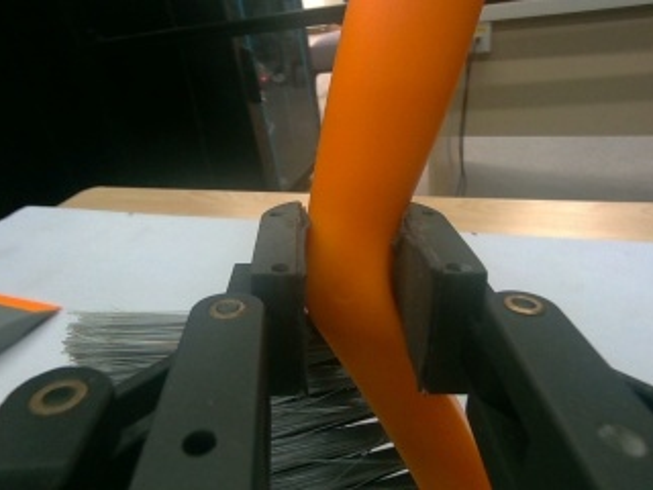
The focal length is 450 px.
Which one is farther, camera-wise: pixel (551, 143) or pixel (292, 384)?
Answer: pixel (551, 143)
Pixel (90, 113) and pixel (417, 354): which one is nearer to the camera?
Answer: pixel (417, 354)
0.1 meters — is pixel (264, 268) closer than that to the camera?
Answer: yes
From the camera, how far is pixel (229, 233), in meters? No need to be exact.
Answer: 0.46
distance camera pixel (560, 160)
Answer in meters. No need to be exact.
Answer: 1.44
